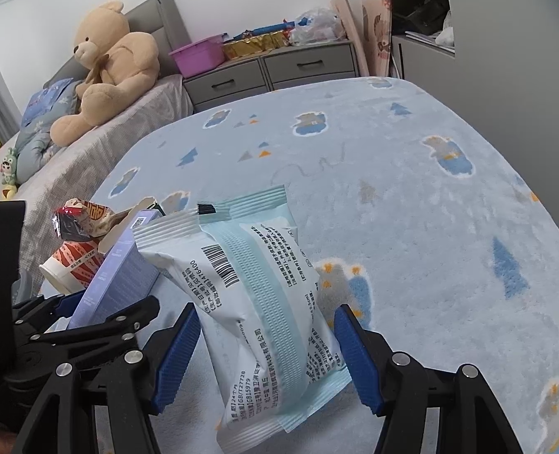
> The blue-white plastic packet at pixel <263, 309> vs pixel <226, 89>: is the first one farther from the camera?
no
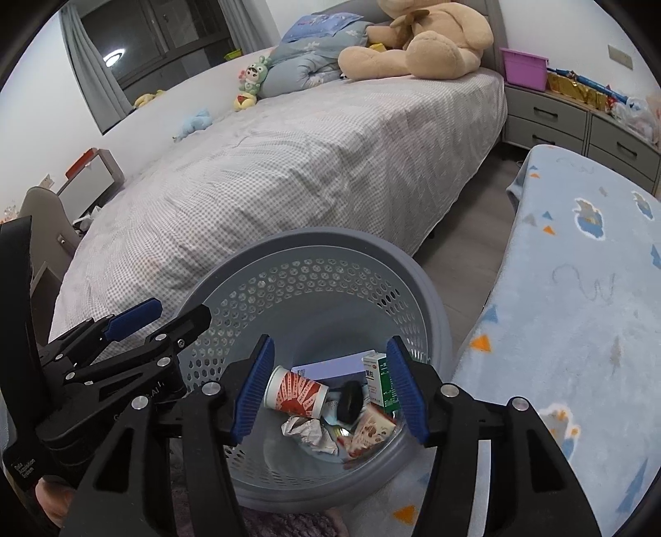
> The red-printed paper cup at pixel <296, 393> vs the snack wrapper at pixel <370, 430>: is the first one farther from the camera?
yes
